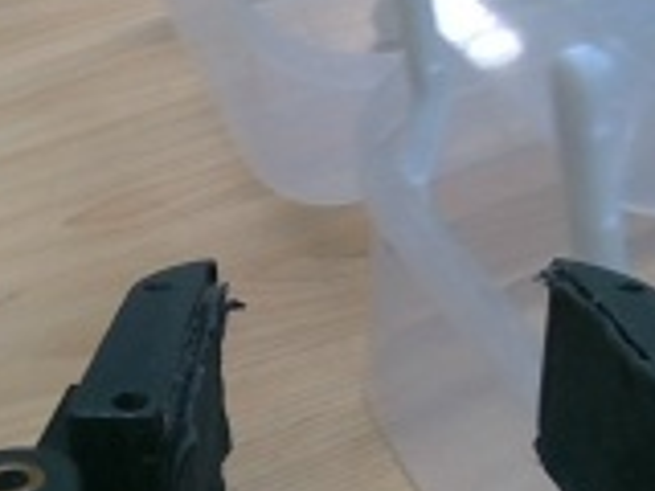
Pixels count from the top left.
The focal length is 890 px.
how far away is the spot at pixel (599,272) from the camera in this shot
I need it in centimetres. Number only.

10.1

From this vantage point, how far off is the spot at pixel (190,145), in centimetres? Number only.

35.3

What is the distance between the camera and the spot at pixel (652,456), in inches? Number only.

3.1

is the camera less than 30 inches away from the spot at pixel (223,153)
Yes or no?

Yes.

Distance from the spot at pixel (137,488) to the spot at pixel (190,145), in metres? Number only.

0.289

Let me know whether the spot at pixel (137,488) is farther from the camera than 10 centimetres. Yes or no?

No.

